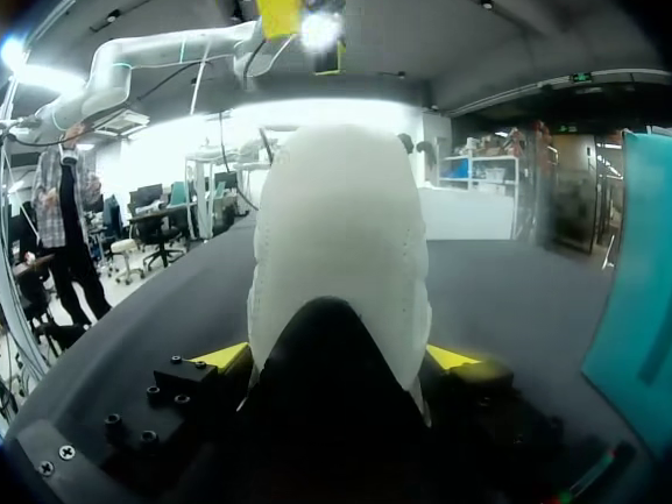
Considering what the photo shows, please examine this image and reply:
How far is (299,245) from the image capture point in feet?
0.241

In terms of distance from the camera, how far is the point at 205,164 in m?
1.899

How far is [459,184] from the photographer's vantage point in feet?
13.245

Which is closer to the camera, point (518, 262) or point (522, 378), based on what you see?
point (522, 378)

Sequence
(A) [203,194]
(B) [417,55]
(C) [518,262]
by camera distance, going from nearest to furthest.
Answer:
1. (C) [518,262]
2. (A) [203,194]
3. (B) [417,55]

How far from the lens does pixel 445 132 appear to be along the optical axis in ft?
14.705

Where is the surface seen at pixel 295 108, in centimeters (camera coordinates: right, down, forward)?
(-71.8, -252.8, 377.4)

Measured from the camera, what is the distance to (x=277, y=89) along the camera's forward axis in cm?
362.2

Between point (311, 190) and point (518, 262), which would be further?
point (518, 262)

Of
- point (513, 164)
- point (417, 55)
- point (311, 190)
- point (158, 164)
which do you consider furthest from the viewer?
point (158, 164)

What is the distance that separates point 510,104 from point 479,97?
63.9 centimetres

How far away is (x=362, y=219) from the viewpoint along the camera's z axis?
0.232 feet

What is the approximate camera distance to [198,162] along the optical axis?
5.800 ft

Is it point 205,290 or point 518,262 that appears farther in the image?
point 518,262

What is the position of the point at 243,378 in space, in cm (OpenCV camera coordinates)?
(-3.9, 5.3, 8.9)

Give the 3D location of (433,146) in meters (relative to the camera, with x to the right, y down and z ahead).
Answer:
(2.030, -2.228, 4.516)

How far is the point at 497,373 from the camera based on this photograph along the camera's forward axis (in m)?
0.067

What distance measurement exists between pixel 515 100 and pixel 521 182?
1568mm

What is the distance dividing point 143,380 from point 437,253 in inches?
15.34

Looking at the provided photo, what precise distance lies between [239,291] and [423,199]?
348 millimetres

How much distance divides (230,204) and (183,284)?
13.648 ft

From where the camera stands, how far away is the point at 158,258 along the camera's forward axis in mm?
2939

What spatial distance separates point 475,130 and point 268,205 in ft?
17.653
